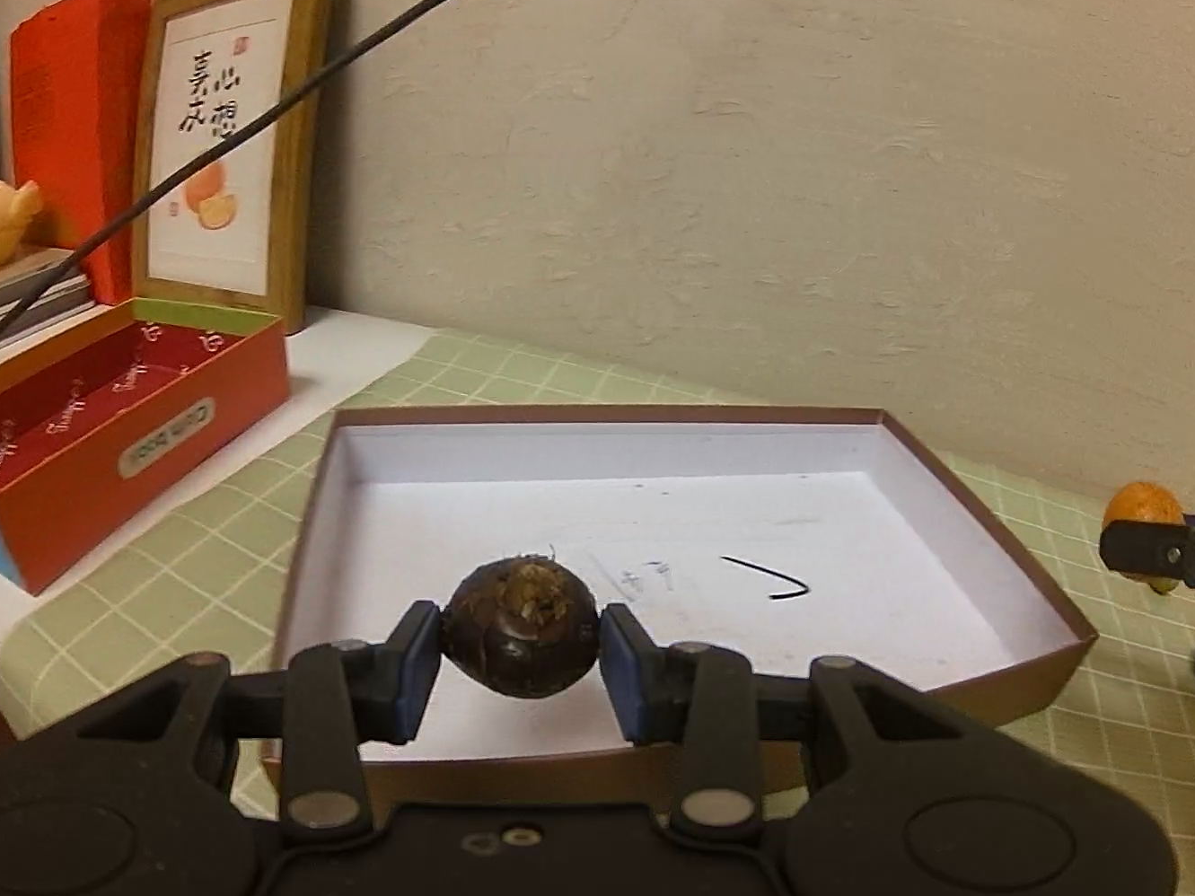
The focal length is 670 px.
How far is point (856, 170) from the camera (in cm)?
39.7
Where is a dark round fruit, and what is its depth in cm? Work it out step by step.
Location: (522, 626)
Edge pixels: (458, 588), (592, 665)
Size in the image = √((592 - 458)² + (665 - 588)²) = 155 px
Real size ≈ 3.4 cm
Depth = focal length · real size / size in the image = 670 · 3.4 / 155 = 14.7 cm
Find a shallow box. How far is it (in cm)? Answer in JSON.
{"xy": [662, 504], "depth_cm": 35.9}
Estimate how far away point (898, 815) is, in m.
0.054
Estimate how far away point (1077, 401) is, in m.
0.386
